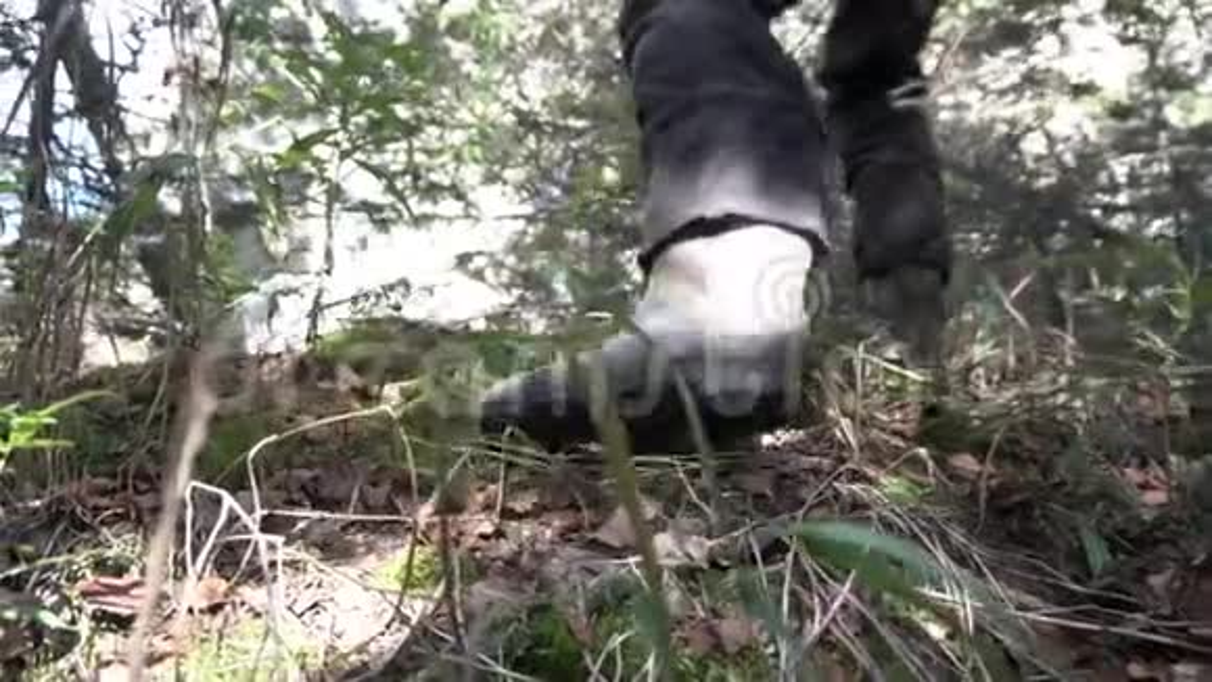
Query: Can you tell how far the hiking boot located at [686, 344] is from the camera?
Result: around 1.92 meters
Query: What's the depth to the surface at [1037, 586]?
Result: around 1.87 meters
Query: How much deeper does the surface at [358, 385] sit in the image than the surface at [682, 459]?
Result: around 0.37 meters
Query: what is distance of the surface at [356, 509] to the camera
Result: around 1.98 meters
